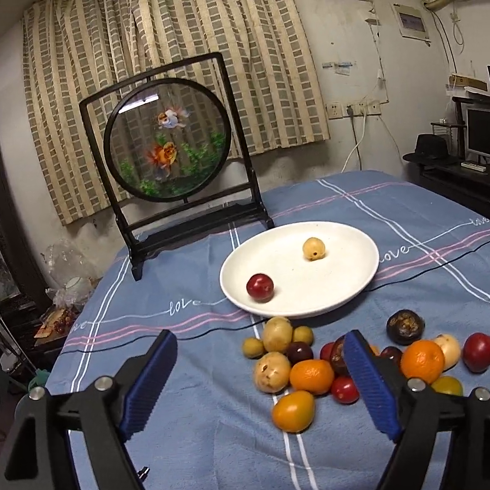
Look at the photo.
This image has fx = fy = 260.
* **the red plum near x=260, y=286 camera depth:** 357 mm
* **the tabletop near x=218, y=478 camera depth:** 168 mm
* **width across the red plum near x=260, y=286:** 39 mm
